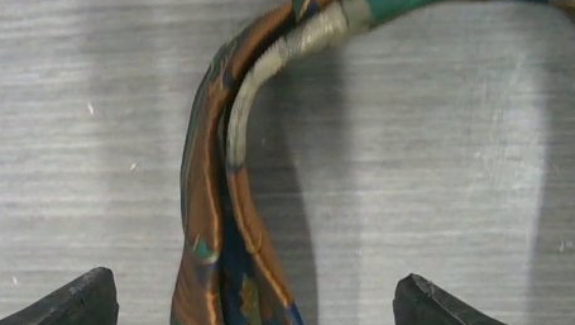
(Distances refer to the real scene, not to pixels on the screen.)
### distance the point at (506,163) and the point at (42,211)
17.0cm.

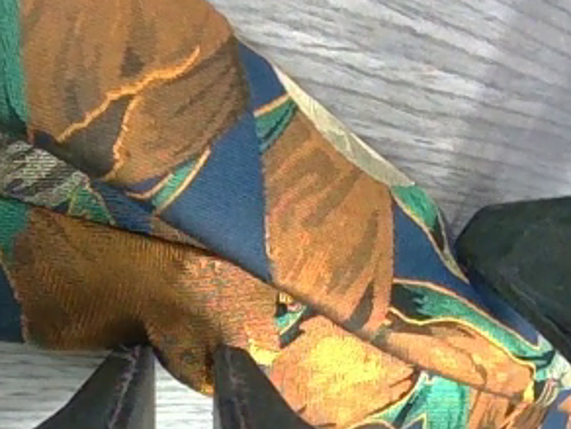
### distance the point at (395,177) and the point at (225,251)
4.5cm.

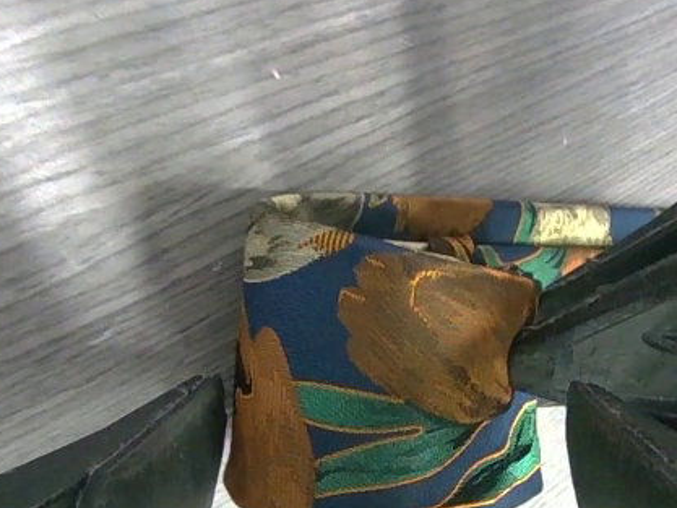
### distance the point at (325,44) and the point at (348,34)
0.6cm.

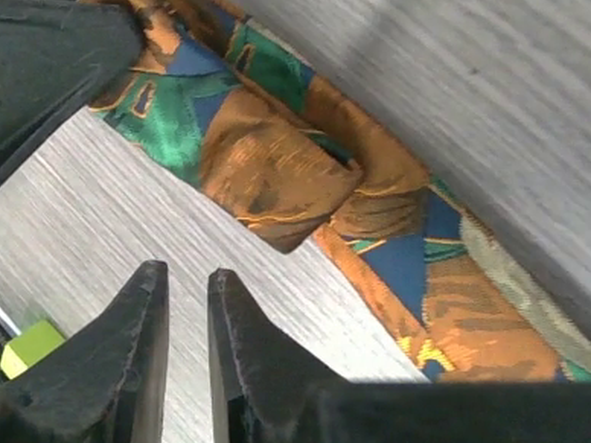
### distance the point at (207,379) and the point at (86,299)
6.8cm.

